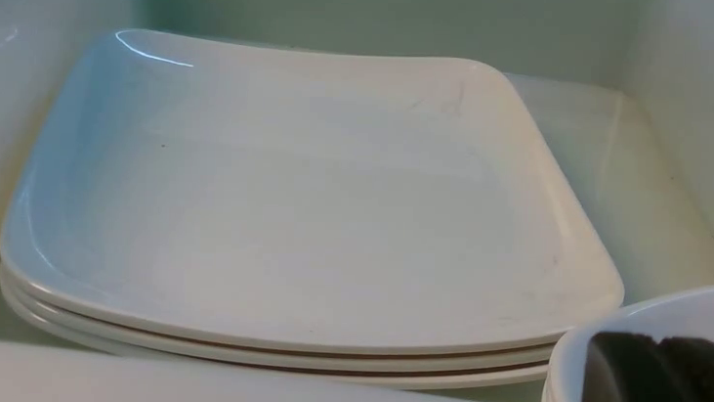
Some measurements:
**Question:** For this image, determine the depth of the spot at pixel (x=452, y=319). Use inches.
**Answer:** The camera is 13.5 inches from the spot at pixel (x=452, y=319).

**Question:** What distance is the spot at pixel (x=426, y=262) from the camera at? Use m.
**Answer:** I'd estimate 0.375 metres.

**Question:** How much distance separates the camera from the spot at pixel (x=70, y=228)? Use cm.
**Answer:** Somewhere near 34.9 centimetres.

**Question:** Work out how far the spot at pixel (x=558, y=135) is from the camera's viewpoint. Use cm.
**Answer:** The spot at pixel (x=558, y=135) sits about 53.9 centimetres away.

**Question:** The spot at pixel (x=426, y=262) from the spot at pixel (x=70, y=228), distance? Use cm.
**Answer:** The distance is about 14.6 centimetres.

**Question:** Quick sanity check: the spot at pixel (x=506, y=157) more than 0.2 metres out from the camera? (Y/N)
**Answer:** Y

